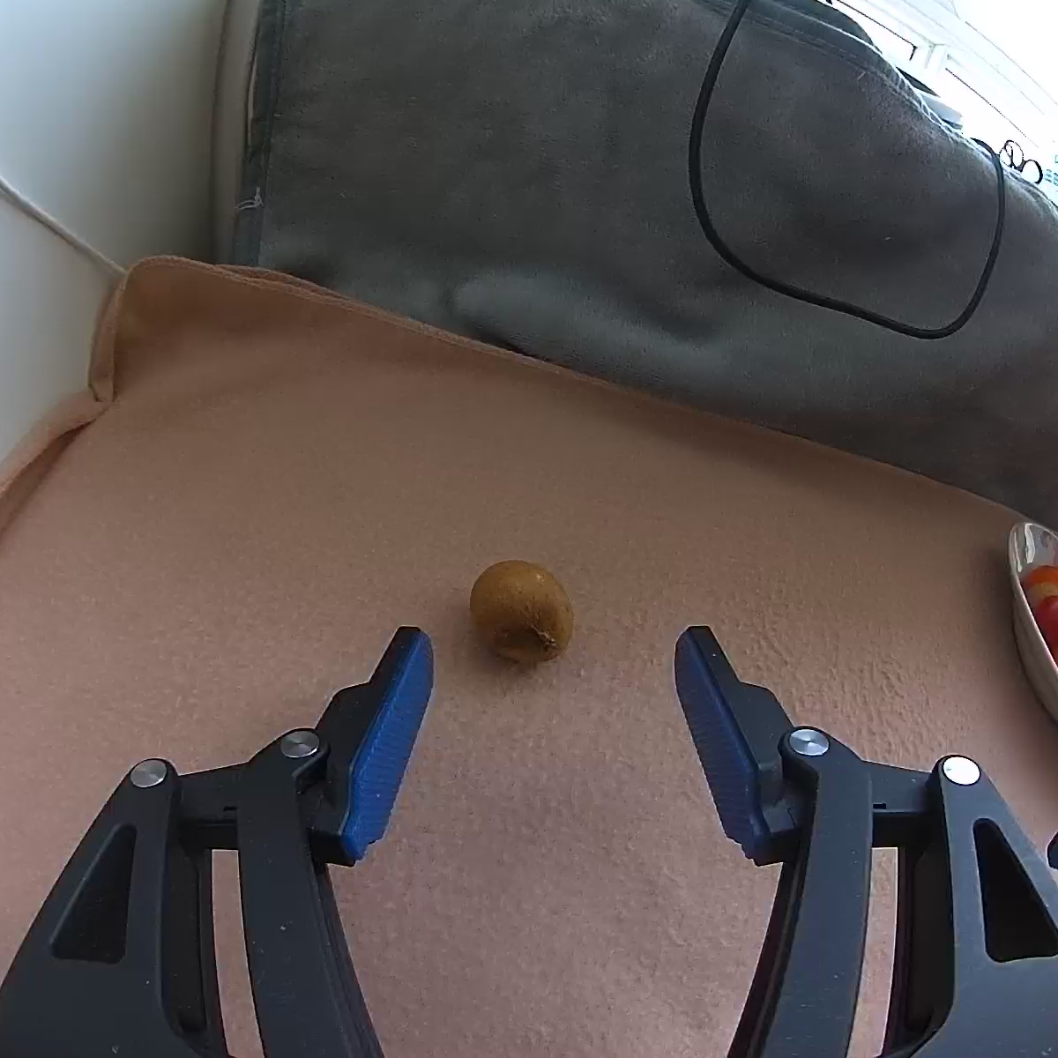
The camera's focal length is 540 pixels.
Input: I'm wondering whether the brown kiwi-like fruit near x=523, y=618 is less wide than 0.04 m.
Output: Yep.
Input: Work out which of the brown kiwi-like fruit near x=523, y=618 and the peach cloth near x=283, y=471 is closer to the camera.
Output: The brown kiwi-like fruit.
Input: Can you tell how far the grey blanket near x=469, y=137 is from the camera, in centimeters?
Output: 18.0 cm.
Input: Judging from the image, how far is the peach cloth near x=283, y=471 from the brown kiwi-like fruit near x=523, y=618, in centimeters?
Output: 10.0 cm.
